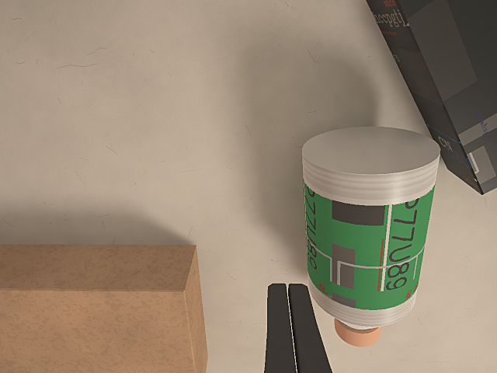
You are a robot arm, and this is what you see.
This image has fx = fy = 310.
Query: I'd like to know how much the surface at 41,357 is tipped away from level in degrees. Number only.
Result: 0
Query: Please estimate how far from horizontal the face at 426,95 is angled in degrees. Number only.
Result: 90
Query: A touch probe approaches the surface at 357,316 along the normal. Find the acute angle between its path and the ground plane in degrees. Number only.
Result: 71
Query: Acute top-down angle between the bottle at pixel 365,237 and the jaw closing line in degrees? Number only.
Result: 82
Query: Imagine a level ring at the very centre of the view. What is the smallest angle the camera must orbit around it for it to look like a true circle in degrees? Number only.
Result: 28
